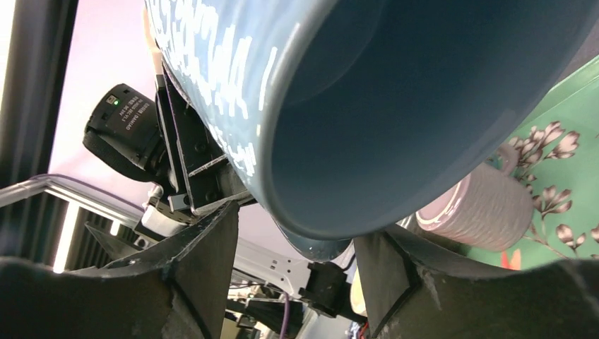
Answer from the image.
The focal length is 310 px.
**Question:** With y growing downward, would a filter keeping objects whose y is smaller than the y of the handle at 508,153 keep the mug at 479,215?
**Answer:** no

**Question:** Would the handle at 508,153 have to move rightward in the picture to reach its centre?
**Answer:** no

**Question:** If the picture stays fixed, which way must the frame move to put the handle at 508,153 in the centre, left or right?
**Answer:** right

